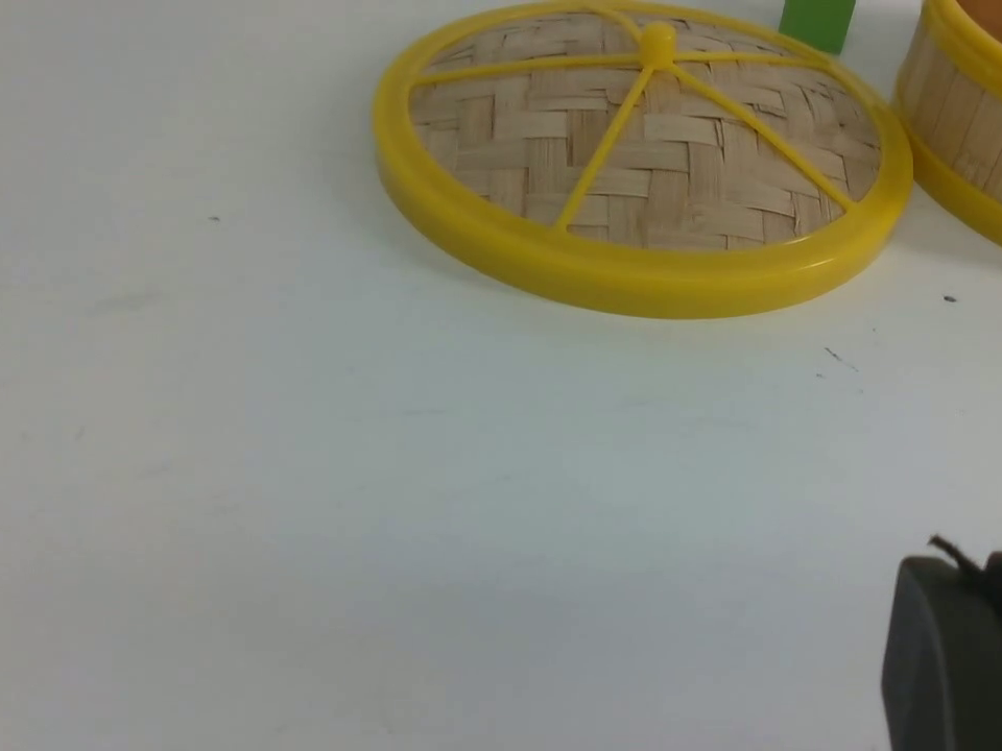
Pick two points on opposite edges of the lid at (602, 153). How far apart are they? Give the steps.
Physical size ≈ 20.8 cm
Edge pixels: (375, 121), (906, 197)
Apparent size = √((906 - 375)² + (197 - 121)²) = 536 px
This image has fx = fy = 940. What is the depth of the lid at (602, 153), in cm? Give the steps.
Distance = focal length × physical size / apparent size = 940 × 20.8 / 536 = 36.5 cm
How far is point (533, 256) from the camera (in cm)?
31.9
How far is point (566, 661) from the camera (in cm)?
23.0
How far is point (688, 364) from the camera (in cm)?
31.4
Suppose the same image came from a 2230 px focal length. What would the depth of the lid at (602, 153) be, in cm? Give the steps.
Distance = focal length × physical size / apparent size = 2230 × 20.8 / 536 = 86.5 cm
